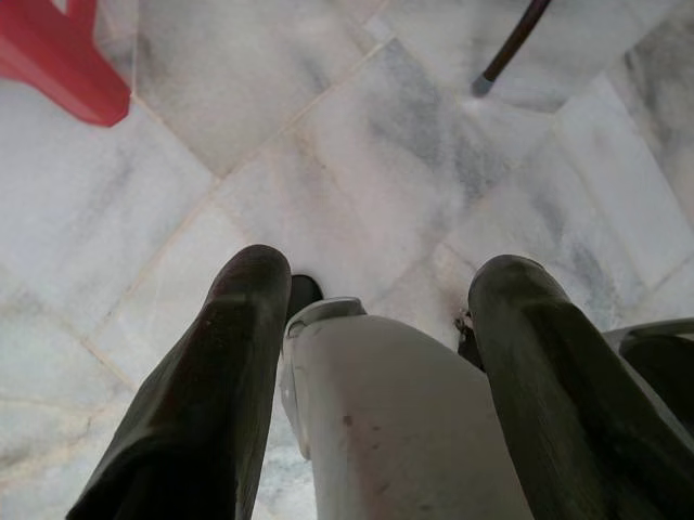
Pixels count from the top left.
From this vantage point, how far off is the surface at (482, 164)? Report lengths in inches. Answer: I'd estimate 25.8in.
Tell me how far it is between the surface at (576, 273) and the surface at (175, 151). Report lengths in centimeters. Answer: ~61.9cm
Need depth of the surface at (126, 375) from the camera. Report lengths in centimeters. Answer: Approximately 60.0cm.
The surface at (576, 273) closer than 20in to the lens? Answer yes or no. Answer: No
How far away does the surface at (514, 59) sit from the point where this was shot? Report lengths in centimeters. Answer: Close to 66.3cm.
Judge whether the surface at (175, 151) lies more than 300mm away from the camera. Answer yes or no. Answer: Yes
